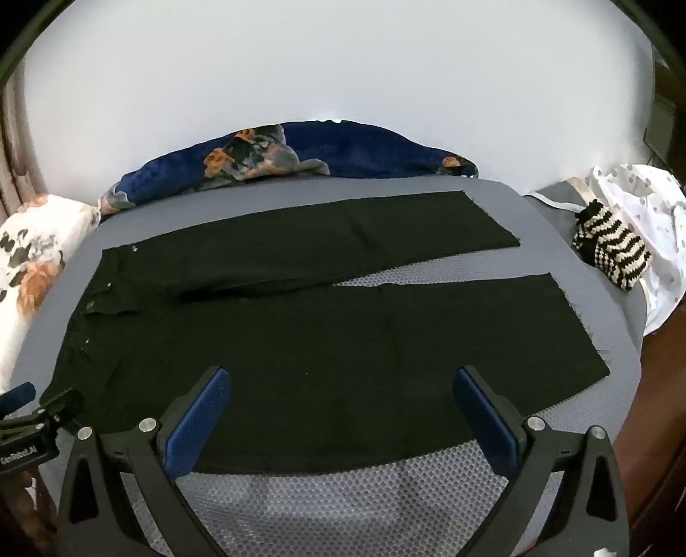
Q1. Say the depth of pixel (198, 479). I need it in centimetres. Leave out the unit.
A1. 15.2

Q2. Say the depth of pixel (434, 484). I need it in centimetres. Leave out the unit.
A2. 15.5

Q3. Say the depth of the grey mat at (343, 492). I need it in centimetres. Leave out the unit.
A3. 15.5

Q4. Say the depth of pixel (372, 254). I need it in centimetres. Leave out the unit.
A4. 34.7

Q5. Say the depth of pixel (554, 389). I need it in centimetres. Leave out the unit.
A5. 19.6

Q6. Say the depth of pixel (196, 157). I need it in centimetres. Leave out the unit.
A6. 48.3

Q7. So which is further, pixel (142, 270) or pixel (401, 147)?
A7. pixel (401, 147)

